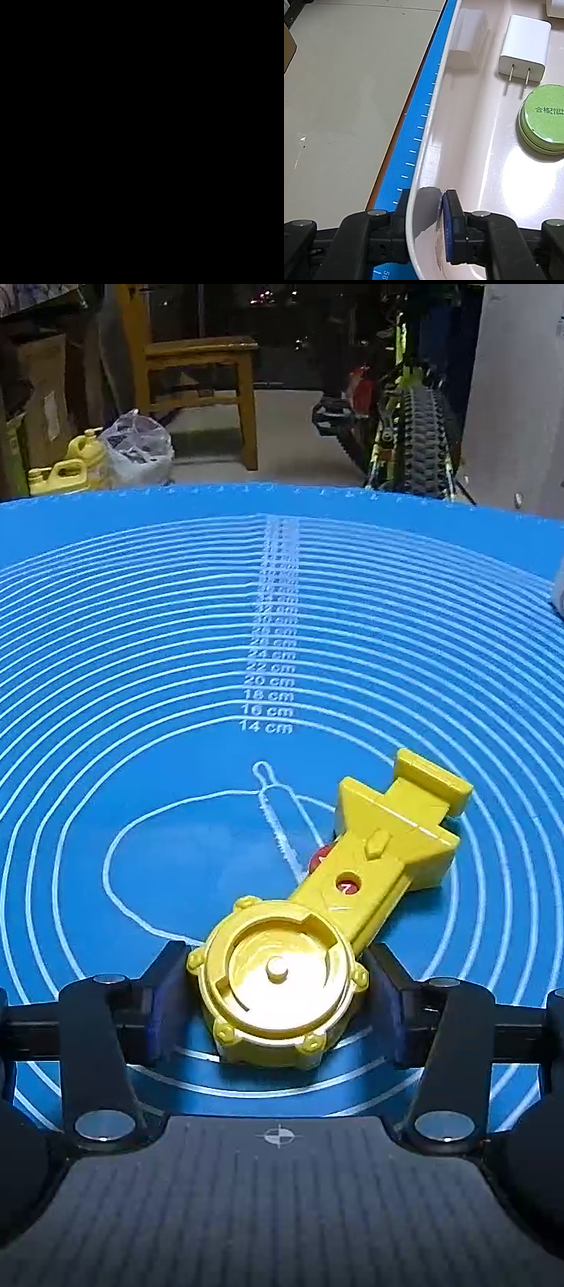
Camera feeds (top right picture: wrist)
breadth of the white charger at 525,49 ... 1.3 inches
